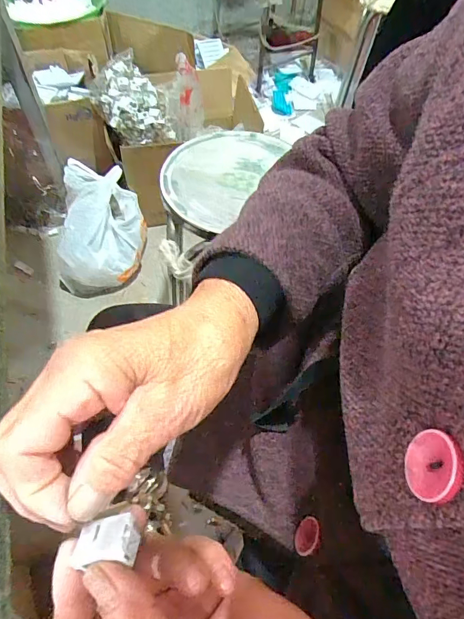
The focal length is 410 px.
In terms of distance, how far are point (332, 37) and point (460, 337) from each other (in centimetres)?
197.6

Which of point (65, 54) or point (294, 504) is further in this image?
point (65, 54)

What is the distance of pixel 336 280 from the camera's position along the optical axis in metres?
0.292

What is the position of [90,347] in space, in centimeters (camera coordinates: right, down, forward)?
(-6.0, 1.6, 17.3)

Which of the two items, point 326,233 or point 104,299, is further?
point 104,299

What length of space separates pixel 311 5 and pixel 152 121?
1.229 metres

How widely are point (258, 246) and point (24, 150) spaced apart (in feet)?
3.673

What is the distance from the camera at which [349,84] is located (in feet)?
4.586

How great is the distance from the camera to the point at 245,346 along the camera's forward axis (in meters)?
0.209

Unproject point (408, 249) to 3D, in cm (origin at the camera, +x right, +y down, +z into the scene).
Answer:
(7.1, -2.4, 16.5)

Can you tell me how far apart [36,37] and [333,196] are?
1.575 metres

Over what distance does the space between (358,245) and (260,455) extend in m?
0.184

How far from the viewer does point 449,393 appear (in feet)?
0.467

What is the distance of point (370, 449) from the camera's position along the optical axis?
177mm

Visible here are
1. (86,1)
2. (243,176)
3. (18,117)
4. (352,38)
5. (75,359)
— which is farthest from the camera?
(352,38)

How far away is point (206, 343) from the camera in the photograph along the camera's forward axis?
0.194 m

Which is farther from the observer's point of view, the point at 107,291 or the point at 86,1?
the point at 86,1

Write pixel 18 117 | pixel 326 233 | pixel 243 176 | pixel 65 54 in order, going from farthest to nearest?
pixel 65 54, pixel 18 117, pixel 243 176, pixel 326 233

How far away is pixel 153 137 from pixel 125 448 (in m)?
1.043

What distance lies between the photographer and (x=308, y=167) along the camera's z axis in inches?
11.99

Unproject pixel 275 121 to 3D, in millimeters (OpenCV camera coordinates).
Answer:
(177, -772, 1671)

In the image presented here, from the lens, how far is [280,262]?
244mm

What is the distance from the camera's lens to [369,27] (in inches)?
52.52
